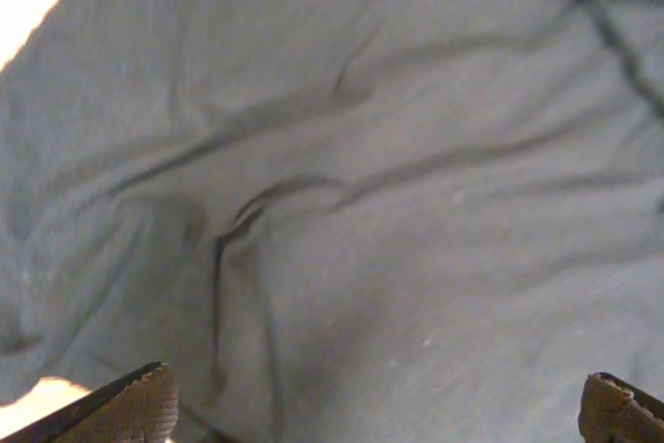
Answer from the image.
(1) how far is the black fabric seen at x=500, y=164 off the gripper centerline, left or right?
Solution: 7.2 centimeters to the right
(2) The black fabric: how far in front of the fingers, along the direction the hand points?
Solution: 17.5 centimeters
